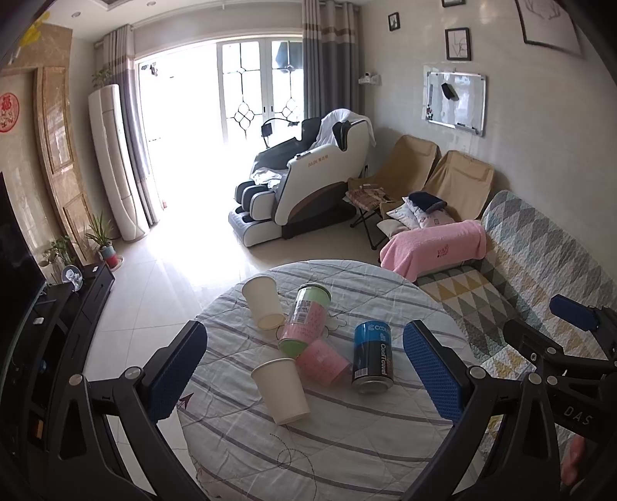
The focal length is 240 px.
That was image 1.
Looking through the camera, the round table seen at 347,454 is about 0.24 meters away.
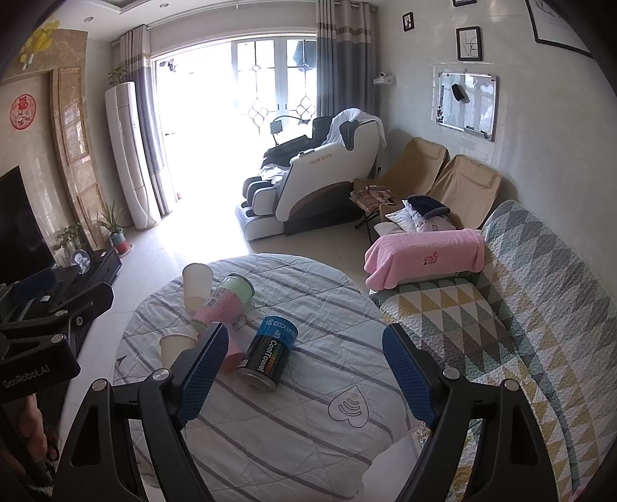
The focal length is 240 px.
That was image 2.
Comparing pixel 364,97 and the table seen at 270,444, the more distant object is pixel 364,97.
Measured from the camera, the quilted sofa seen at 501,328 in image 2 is 0.75 meters away.
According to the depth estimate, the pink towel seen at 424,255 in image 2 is 0.90 meters from the camera.
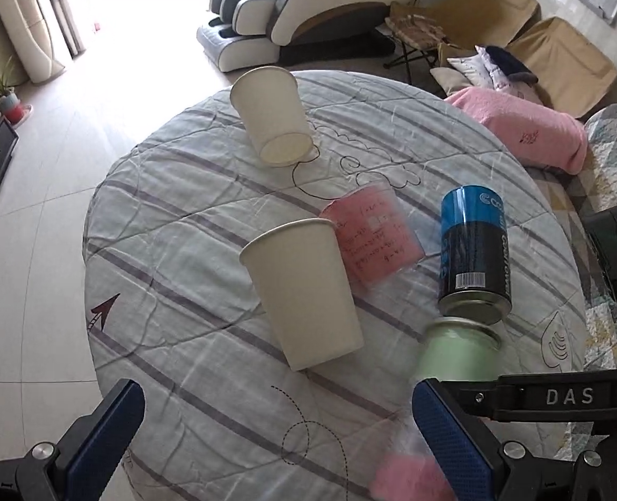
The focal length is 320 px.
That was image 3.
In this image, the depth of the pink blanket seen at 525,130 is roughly 0.76 meters.
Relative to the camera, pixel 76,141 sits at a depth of 1.22 meters.
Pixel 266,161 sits 0.29 meters from the camera.
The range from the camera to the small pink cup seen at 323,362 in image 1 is 0.32 meters.
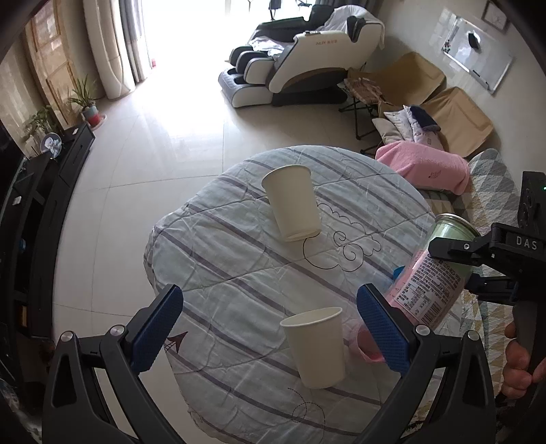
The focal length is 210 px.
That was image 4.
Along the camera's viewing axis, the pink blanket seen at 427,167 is 0.68 meters out.
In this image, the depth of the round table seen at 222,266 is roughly 0.26 meters.
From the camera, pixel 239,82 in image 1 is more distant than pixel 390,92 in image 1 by 0.28 meters.
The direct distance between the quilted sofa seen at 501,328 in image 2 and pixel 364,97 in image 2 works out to 2.53 meters.
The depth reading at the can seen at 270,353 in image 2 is 0.32 meters.
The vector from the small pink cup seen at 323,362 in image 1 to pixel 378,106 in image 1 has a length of 2.56 meters.
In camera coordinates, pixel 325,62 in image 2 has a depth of 1.79 meters.
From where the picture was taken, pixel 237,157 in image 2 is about 2.63 meters away.
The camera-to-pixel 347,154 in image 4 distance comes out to 0.39 meters.
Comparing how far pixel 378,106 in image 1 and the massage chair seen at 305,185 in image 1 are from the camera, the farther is pixel 378,106 in image 1.
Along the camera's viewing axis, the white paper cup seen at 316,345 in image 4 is 0.18 meters out.
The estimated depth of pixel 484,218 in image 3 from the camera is 0.24 meters.
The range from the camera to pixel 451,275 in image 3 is 0.23 meters.
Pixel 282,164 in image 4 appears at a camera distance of 0.35 meters.
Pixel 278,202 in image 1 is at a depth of 1.74 meters.
